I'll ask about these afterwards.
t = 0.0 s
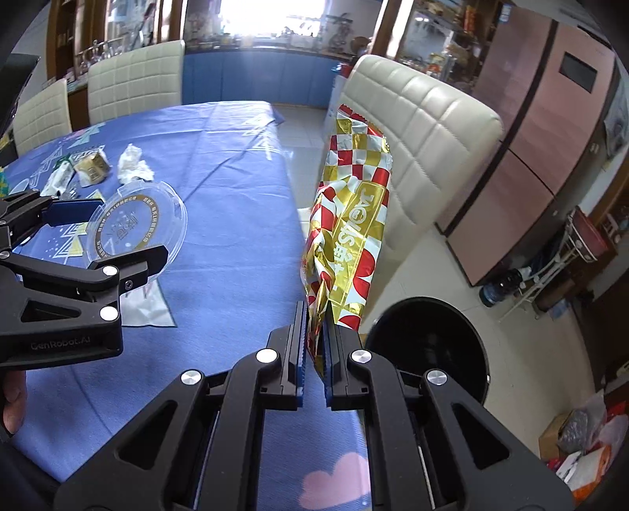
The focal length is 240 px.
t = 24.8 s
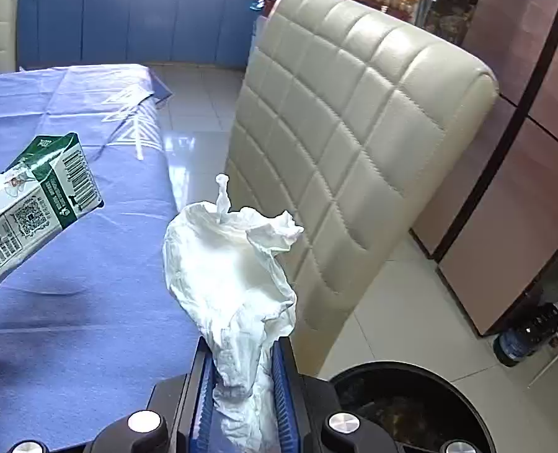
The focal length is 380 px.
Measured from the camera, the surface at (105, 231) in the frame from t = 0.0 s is 5 inches away.
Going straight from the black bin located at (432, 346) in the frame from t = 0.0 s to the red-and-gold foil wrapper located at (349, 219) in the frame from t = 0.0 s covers 14 inches.
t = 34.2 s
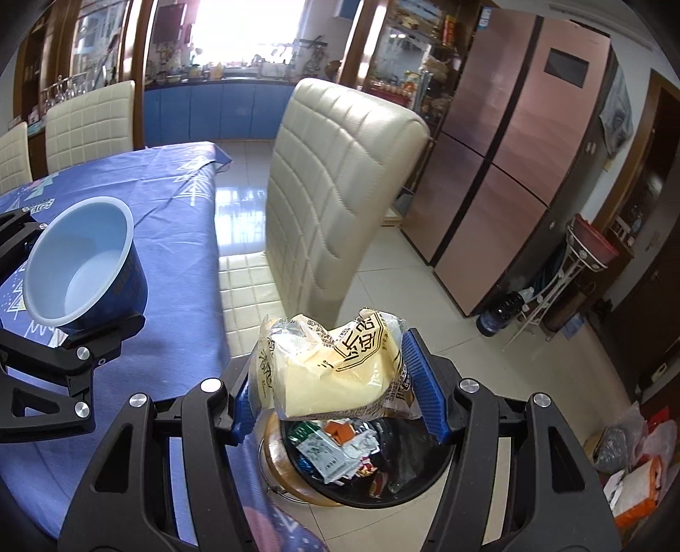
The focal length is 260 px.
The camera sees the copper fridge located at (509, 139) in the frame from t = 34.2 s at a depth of 37 inches.
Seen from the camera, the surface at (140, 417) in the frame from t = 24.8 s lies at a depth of 3 inches.
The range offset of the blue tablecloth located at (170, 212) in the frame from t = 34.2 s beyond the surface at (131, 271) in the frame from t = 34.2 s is 9 inches.
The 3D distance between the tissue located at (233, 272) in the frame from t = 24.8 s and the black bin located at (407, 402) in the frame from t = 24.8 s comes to 13 inches.
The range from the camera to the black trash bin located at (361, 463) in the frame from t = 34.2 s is 14 inches.
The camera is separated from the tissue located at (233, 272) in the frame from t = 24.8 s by 5 inches.
